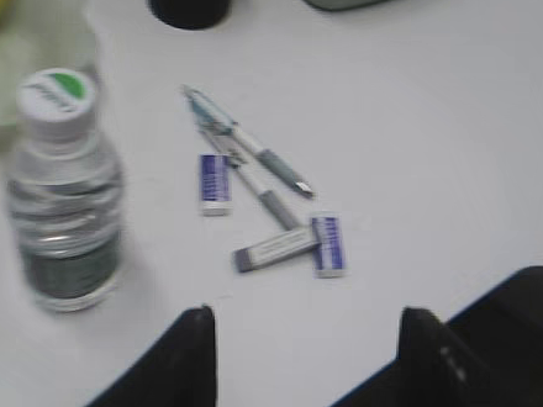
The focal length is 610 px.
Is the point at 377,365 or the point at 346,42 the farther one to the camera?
the point at 346,42

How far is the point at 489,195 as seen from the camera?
50.6cm

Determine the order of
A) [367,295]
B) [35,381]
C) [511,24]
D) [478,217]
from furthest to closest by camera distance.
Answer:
1. [511,24]
2. [478,217]
3. [367,295]
4. [35,381]

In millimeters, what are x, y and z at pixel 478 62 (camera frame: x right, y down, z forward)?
(208, -142, 603)

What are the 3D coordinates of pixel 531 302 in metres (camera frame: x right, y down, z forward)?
(0.457, 0.175, 1.064)

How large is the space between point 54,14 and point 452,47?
0.377 m

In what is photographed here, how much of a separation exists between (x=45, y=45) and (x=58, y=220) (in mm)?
255

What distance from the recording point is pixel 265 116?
1.694 feet

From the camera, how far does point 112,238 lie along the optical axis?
33.5 centimetres

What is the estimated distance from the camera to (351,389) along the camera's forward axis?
394 mm

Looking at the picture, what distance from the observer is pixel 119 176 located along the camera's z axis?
30.6 centimetres

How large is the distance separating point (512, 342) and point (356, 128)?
0.762 m

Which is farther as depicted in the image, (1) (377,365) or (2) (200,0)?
(2) (200,0)

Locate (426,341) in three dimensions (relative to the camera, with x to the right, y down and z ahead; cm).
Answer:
(2.6, 2.3, 10.1)

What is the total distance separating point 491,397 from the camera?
3.32 inches

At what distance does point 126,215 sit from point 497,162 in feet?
1.048

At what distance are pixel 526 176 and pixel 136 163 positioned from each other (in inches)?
13.01

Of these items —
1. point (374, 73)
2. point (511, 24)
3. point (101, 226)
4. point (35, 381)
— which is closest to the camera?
point (101, 226)

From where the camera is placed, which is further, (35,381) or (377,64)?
(377,64)

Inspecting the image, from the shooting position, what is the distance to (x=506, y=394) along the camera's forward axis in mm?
86

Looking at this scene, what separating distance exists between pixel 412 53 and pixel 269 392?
1.209ft

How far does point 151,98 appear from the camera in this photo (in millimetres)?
508

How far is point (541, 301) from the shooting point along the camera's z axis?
3.429 feet
